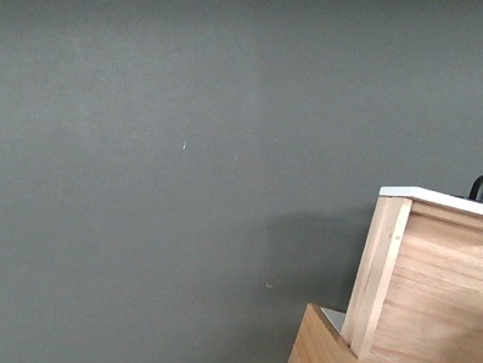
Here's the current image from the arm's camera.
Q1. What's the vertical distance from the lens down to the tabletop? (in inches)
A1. 23.2

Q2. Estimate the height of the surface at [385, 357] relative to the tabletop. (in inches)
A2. 5.1

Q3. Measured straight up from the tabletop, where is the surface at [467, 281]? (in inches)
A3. 4.9

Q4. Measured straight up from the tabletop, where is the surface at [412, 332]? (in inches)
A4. 5.0

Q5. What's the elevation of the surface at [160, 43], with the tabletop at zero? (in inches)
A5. 0.0

